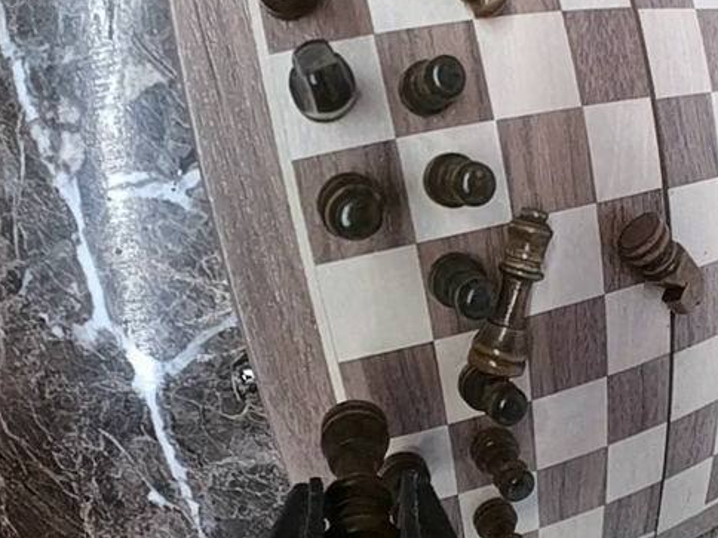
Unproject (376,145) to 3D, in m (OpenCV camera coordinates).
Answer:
(0.005, -0.034, 0.139)

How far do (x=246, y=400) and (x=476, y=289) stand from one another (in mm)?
99

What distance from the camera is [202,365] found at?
0.174 m

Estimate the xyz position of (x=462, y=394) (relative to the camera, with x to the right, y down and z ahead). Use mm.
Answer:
(32, 39, 152)

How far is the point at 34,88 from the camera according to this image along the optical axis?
14.7 centimetres

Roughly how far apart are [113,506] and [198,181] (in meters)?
0.143

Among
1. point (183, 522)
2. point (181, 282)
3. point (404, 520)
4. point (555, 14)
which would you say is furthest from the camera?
point (183, 522)

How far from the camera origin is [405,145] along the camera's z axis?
0.457ft

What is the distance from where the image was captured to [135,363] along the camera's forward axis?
0.171 meters

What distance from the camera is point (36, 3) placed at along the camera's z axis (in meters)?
0.140

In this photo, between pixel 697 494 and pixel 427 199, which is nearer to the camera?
pixel 427 199

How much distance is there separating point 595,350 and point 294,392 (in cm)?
10.1

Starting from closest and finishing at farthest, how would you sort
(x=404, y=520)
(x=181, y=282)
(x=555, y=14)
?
1. (x=404, y=520)
2. (x=555, y=14)
3. (x=181, y=282)

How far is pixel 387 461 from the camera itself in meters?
0.157

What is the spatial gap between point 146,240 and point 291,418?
7.7 centimetres

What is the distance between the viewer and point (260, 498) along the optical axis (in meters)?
0.188

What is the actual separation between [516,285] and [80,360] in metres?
0.155

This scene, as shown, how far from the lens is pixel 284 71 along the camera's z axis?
0.132 m

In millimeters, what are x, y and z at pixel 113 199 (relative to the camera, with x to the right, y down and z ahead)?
(-84, -23, 158)

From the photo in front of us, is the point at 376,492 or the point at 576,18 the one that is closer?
the point at 376,492

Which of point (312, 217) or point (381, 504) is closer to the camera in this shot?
point (381, 504)

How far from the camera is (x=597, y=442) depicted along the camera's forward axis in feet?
0.549

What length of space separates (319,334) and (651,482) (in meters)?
0.154
